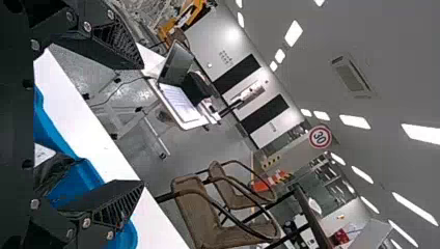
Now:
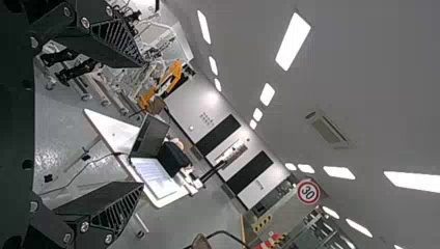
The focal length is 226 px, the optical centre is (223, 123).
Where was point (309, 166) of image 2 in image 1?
[325, 113]
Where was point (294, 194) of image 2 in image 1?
[305, 138]
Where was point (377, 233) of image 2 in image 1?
[378, 181]
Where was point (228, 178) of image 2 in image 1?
[243, 118]
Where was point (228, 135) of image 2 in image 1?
[247, 75]
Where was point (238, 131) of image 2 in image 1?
[257, 72]
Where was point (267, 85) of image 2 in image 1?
[294, 23]
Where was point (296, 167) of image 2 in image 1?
[311, 113]
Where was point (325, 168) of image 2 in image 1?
[341, 116]
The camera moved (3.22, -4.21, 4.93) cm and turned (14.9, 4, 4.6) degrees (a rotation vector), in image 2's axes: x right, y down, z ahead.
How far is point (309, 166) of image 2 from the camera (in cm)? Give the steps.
In image 1: (325, 113)
Lens distortion: small
Corrected for the turn = (325, 113) rotated by (-14.9, -4, -4.6) degrees = (309, 164)
Shift in y = 164 - 166 = -2 px, too small to triangulate
Estimated depth ≈ 671.3 cm
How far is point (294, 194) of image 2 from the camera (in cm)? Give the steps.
In image 1: (305, 138)
Lens distortion: small
Corrected for the turn = (305, 138) rotated by (-14.9, -4, -4.6) degrees = (294, 192)
Shift in y = 192 - 194 = -2 px, too small to triangulate
Estimated depth ≈ 750.1 cm
